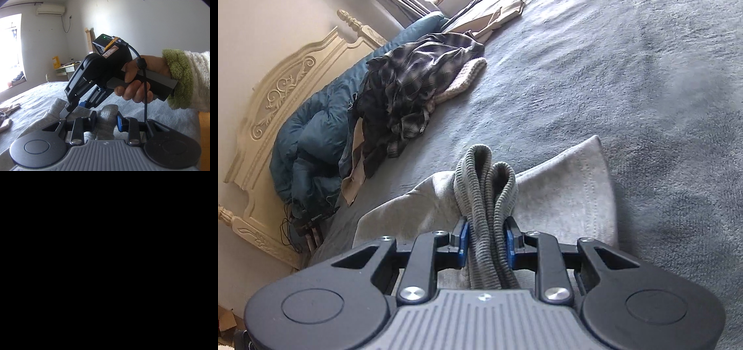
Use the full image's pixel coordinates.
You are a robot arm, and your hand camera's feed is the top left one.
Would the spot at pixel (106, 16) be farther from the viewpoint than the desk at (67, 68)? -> No.
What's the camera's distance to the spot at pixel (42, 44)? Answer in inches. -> 67.7
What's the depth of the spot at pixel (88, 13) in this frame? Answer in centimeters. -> 155.3
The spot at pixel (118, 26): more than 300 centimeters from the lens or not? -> No.
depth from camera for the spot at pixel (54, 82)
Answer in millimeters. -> 1192
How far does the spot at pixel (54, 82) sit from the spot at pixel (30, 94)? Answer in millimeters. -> 450
